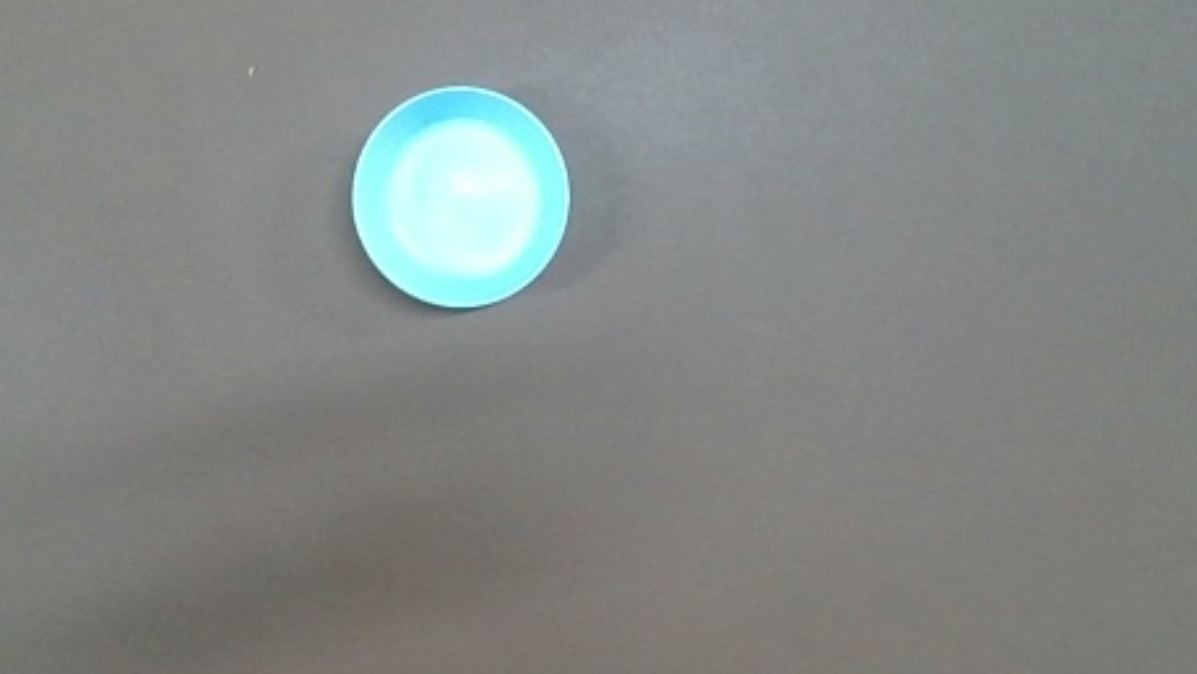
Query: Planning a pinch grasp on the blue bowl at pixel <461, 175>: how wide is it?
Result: Around 12.2 cm.
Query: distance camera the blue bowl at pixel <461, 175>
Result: Around 59.1 cm.
